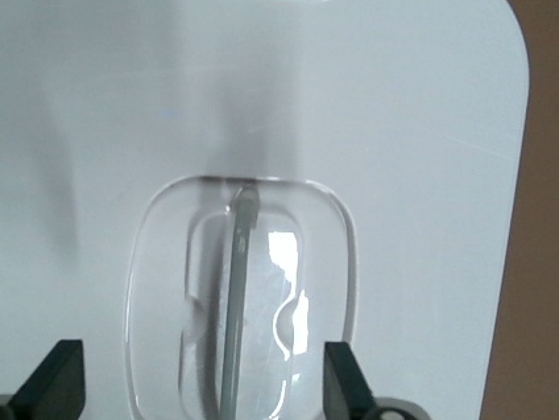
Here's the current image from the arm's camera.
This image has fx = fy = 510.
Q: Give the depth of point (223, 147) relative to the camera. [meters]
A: approximately 0.203 m
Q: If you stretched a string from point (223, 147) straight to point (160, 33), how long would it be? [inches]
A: approximately 2.0 in
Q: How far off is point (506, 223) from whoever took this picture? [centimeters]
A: approximately 23.6 cm
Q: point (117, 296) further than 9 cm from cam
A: yes
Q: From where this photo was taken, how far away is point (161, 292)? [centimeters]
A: approximately 21.4 cm
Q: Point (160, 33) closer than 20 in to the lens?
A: yes
